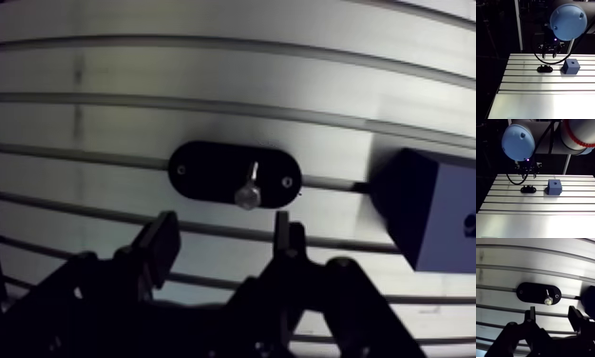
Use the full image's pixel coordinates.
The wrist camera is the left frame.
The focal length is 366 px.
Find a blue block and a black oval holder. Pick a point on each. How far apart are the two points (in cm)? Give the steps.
Blue block: pixel (432, 205), depth ≈ 21.8 cm
Black oval holder: pixel (204, 171), depth ≈ 27.2 cm
Difference in the image plane ≈ 15.7 cm
Depth difference = 27.2 - 21.8 = 5.4 cm
Straight-line distance = √(difference in the image plane² + depth difference²) = √(15.7² + 5.4²) = 16.6 cm
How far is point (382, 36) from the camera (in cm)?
25.9
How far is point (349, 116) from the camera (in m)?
0.277
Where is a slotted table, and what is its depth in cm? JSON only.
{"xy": [260, 89], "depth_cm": 26.8}
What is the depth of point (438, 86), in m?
0.268
